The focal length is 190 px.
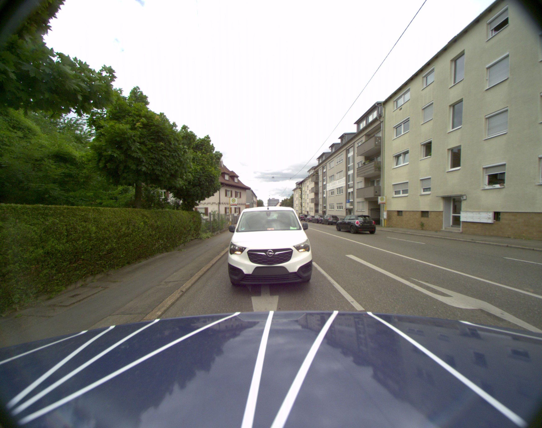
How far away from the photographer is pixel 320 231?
55.7 ft

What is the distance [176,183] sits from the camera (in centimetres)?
655

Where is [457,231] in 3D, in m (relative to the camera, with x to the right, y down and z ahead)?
(12.65, 1.02, 13.00)

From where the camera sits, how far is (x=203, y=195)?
32.6 feet

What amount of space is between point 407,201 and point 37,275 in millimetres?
21778

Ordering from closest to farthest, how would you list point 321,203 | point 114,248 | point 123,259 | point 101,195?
1. point 114,248
2. point 123,259
3. point 101,195
4. point 321,203

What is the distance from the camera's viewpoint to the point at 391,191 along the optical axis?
64.6ft

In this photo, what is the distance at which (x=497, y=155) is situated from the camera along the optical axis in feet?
34.9

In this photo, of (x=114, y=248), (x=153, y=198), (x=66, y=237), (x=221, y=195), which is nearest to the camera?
(x=66, y=237)

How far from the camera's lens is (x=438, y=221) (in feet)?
47.2

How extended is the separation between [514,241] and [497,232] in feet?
3.75

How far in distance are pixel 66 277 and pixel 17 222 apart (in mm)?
1228

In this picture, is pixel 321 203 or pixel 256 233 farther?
pixel 321 203

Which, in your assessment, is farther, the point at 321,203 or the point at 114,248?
the point at 321,203

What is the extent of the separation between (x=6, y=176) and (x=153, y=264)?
6.81 m

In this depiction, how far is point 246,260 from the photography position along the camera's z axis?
3.52 metres

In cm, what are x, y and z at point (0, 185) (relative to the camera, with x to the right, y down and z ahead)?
(-937, -107, 658)

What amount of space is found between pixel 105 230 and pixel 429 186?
19858 mm

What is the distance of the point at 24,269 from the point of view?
9.48 feet

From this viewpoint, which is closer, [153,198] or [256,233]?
[256,233]

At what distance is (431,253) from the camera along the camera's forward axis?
7.60 m

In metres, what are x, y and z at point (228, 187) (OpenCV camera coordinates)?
(-7.14, -4.72, 31.48)

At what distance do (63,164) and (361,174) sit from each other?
1019 inches
